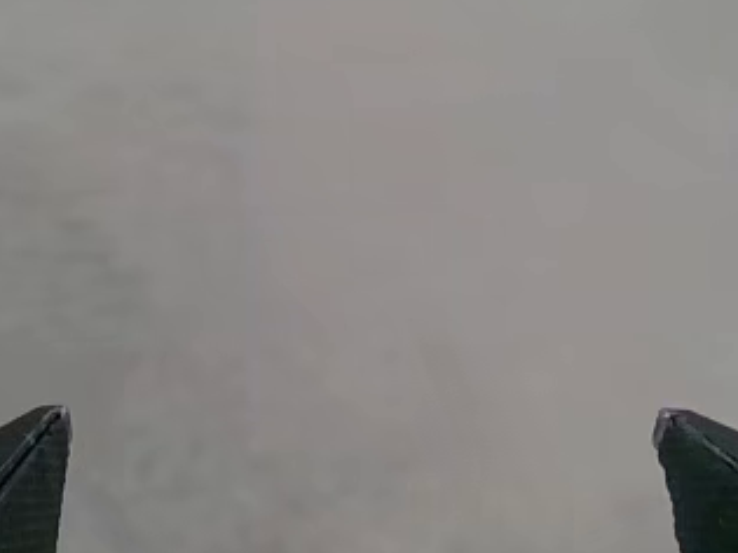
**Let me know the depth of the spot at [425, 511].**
0.172m from the camera.

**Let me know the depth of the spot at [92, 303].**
0.206m from the camera.

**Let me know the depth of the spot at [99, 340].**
0.197m from the camera.

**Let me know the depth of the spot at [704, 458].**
0.097m from the camera.

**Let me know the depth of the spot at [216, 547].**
0.162m from the camera.

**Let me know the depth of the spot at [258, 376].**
0.193m from the camera.

